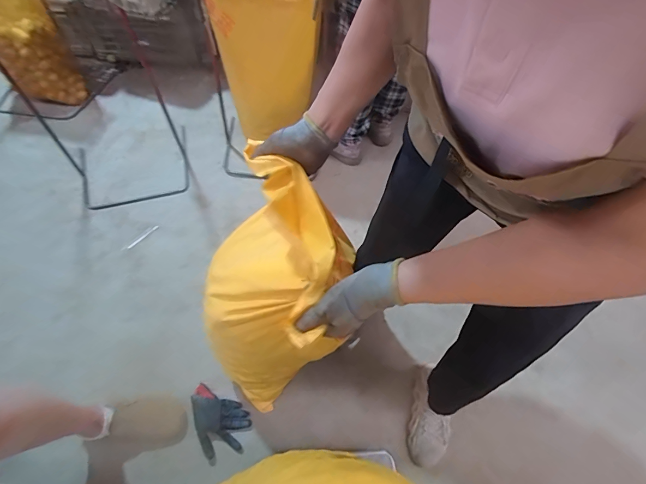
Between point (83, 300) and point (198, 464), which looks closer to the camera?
point (198, 464)

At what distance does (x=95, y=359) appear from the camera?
3.148 ft

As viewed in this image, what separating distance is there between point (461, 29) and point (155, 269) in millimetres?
1181

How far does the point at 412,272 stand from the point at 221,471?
811mm

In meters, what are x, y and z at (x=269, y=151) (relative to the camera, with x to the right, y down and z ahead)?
(-0.085, -0.142, 0.576)

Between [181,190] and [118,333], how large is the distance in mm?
574

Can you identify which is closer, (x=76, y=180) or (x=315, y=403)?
(x=315, y=403)

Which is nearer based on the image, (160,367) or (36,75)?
(160,367)

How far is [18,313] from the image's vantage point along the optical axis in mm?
1034

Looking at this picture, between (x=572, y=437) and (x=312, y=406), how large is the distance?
0.702 m

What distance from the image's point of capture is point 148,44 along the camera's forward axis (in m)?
1.573

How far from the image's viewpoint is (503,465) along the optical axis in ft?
3.107

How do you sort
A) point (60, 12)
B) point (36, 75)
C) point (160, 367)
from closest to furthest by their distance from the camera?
point (160, 367) < point (36, 75) < point (60, 12)

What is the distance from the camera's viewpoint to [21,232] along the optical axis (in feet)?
4.040

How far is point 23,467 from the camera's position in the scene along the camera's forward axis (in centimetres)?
80.0

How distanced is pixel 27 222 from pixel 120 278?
0.418m

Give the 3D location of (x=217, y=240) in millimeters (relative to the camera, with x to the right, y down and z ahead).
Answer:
(-372, -7, 1288)

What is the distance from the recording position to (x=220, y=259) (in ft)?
2.275

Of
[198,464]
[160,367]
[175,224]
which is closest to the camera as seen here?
[198,464]

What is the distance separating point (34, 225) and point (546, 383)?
5.589 feet

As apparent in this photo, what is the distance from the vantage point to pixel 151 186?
1.376m

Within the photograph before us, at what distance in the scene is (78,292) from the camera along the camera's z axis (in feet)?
3.665

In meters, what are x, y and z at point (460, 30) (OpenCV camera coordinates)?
(0.088, -0.135, 0.232)
